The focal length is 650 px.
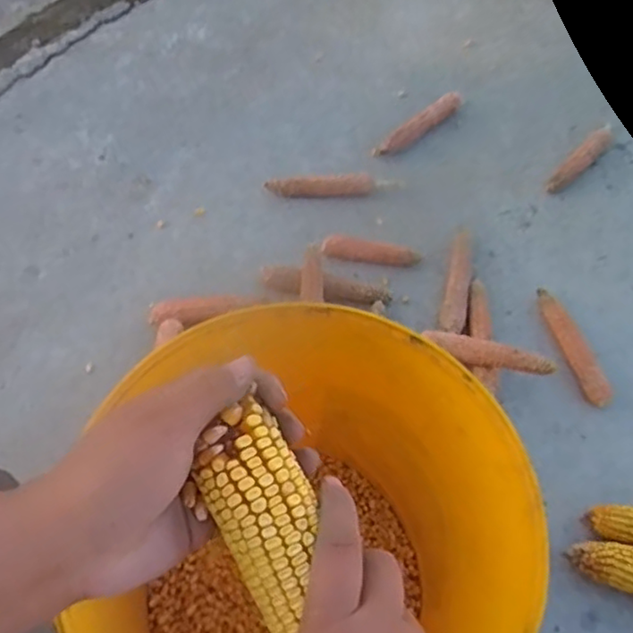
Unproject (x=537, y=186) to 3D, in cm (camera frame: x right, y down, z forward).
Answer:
(34.4, -20.2, 101.6)

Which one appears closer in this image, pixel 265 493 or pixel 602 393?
pixel 265 493

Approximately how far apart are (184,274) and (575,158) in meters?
0.627

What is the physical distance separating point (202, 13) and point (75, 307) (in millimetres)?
607

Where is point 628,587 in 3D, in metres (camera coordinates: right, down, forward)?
(0.330, 0.287, 0.691)

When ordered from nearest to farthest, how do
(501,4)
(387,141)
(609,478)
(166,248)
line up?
(609,478)
(166,248)
(387,141)
(501,4)

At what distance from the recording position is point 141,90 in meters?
1.033

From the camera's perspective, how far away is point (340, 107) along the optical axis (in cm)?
106.7

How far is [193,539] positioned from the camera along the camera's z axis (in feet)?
1.001

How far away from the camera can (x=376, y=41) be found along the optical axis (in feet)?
3.777

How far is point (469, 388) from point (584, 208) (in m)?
0.658

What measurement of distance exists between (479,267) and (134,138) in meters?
0.545

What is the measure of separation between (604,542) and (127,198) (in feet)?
2.436

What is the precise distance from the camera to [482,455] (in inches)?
18.28

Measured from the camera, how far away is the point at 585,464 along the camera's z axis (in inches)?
31.04

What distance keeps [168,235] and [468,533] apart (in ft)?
1.902

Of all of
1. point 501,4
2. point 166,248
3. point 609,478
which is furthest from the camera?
point 501,4

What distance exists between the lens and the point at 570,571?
2.324ft

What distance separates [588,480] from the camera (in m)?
0.777

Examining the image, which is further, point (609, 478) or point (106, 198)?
point (106, 198)

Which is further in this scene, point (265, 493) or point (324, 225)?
point (324, 225)

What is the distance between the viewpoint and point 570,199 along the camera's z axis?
1008 mm

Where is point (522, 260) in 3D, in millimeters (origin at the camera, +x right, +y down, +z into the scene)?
(298, -81, 945)
